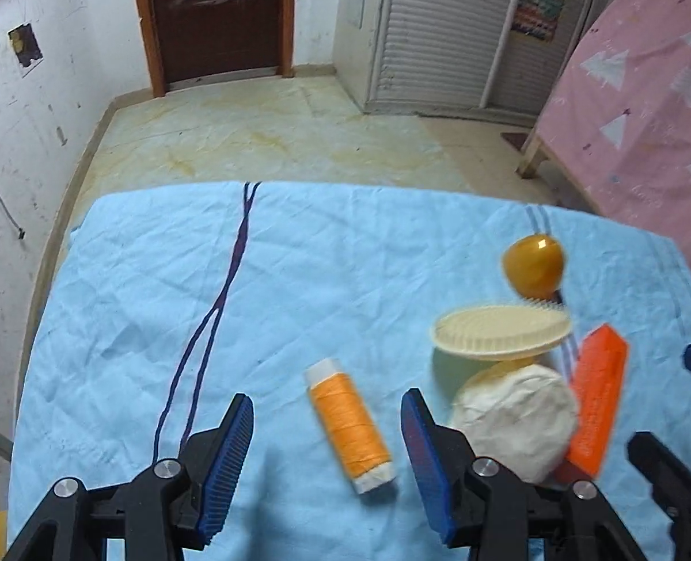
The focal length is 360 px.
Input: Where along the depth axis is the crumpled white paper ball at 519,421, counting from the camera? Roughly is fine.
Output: 5 in
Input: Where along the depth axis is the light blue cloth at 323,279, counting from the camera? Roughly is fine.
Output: 7 in
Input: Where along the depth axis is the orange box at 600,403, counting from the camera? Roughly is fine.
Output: 5 in
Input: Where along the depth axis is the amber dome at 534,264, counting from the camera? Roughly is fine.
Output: 7 in
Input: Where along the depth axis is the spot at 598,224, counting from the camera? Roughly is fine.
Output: 10 in
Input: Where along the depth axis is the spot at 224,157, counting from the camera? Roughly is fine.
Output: 57 in
